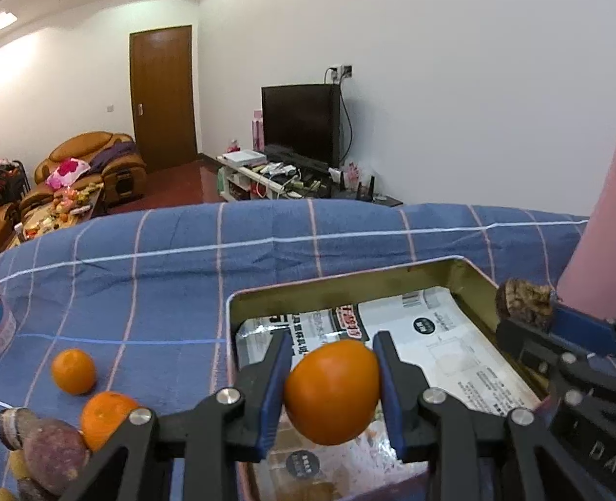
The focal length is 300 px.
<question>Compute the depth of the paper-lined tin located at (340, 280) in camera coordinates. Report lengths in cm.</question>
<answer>22.5</answer>
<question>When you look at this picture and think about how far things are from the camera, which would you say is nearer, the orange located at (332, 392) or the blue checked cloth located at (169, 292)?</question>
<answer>orange</answer>
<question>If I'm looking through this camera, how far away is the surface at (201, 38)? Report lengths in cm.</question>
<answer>310.7</answer>
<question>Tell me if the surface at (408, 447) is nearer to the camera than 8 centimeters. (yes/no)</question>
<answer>Yes</answer>
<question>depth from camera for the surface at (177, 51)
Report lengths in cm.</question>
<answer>319.4</answer>
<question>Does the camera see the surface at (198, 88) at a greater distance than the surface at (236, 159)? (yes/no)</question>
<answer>Yes</answer>
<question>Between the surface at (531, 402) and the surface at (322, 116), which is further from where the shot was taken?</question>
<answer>surface at (322, 116)</answer>
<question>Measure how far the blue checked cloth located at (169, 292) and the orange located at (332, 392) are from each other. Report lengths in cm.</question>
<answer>21.8</answer>
